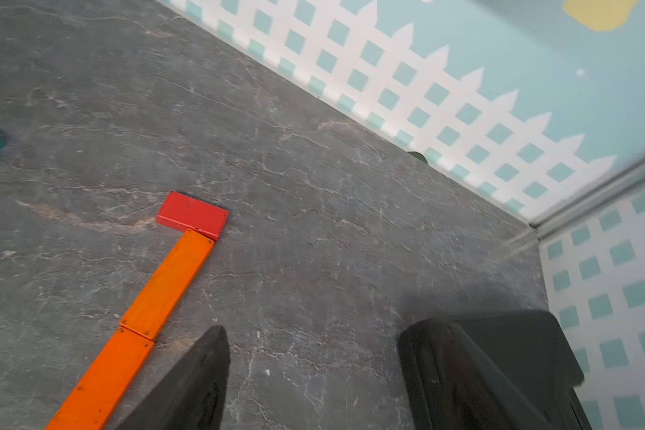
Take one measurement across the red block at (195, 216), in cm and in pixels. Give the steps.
True span ≈ 6.3 cm
Edge pixels: (162, 205), (223, 227)
Apparent span = √((223 − 162)² + (227 − 205)²) = 65 px
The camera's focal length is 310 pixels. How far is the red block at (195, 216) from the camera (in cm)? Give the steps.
Depth = focal length × true span ÷ apparent span = 310 × 6.3 ÷ 65 = 30.0 cm
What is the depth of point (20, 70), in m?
0.352
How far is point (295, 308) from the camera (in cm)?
32.1
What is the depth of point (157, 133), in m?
0.375
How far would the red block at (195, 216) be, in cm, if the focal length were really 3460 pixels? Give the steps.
Depth = focal length × true span ÷ apparent span = 3460 × 6.3 ÷ 65 = 335.4 cm
